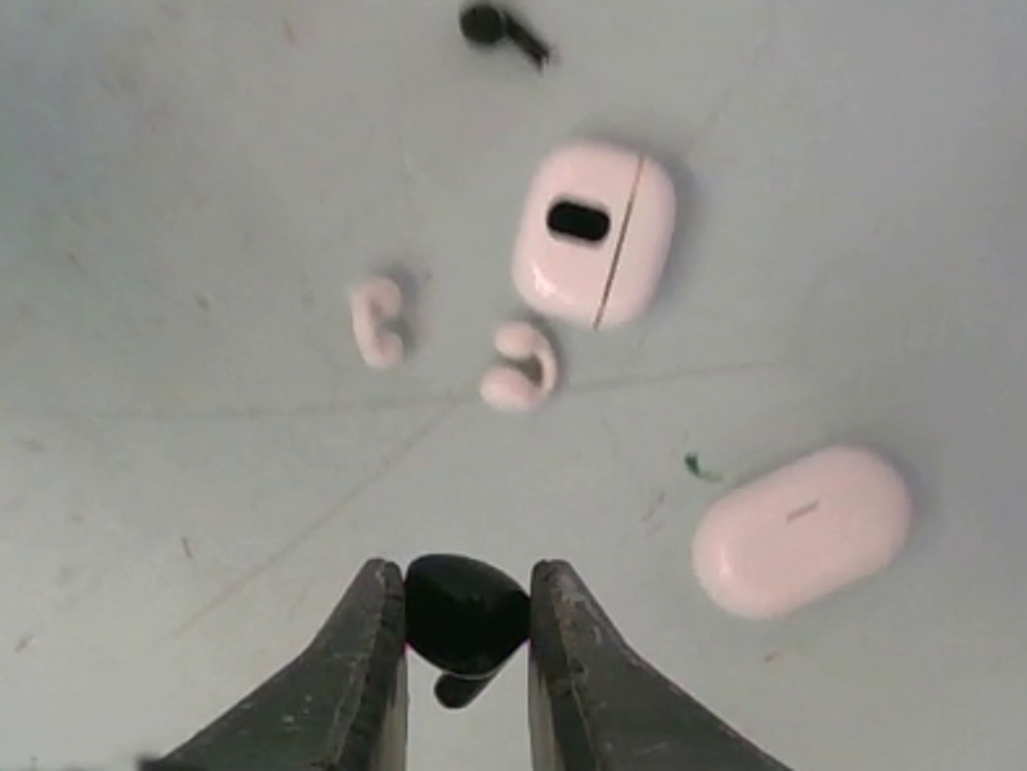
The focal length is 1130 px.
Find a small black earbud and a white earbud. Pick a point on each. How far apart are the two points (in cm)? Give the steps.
Small black earbud: at (492, 27), depth ≈ 35.0 cm
White earbud: at (523, 380), depth ≈ 34.0 cm
Offset across the image ≈ 11.1 cm
Depth offset = 35.0 − 34.0 = 1.0 cm
Distance = √(offset across the image² + depth offset²) = √(11.1² + 1.0²) = 11.1 cm
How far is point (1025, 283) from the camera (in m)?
0.36
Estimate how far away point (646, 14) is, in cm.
35.6
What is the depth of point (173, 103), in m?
0.35
